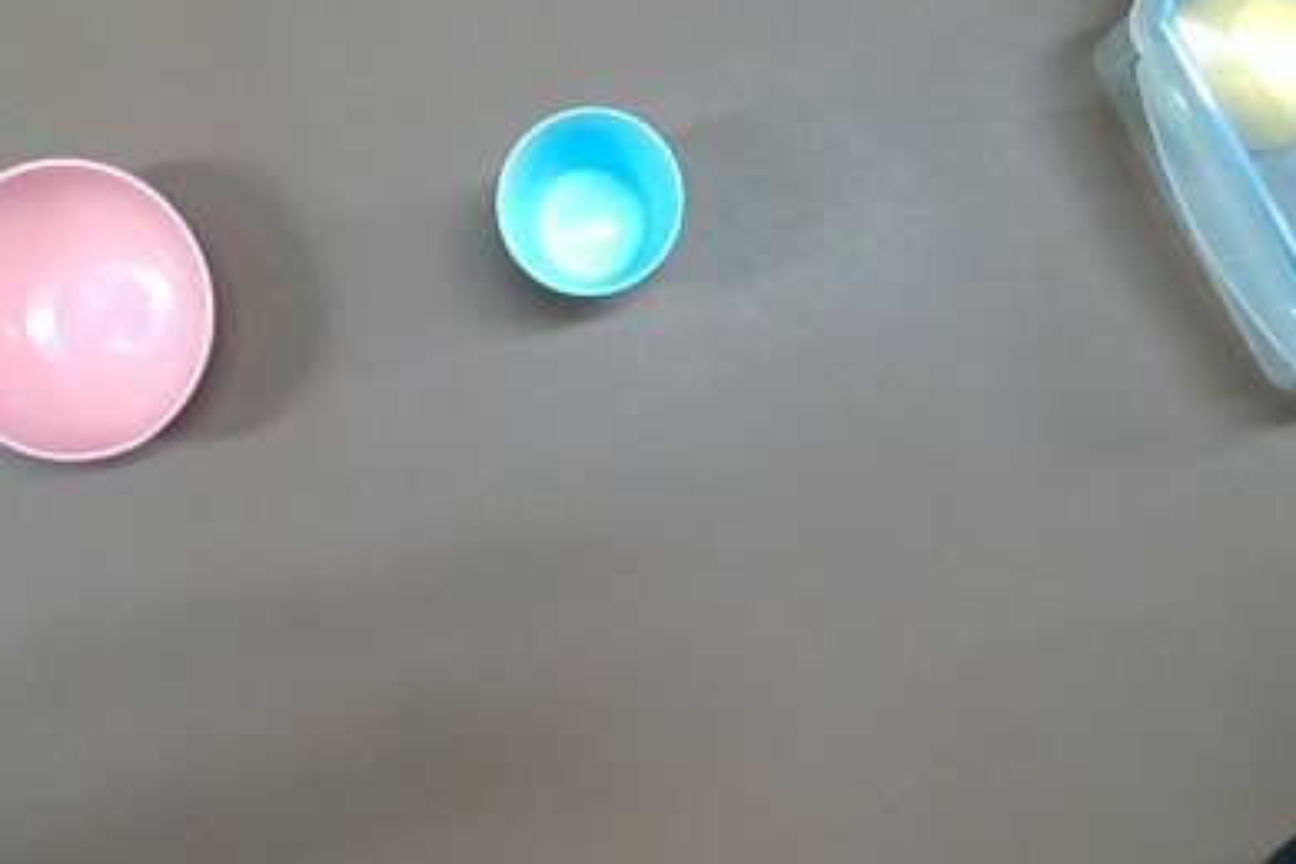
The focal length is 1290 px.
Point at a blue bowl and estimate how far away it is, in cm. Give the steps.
Position in the image: (589, 187)
Edges: (496, 201), (682, 201)
Size in pixels = 682 - 496 = 186 px
Actual size ~ 8.0 cm
Distance = focal length * actual size / size in pixels = 1290 * 8.0 / 186 = 55.5 cm
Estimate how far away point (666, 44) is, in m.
0.592
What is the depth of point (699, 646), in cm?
61.7
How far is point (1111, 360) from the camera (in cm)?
59.2
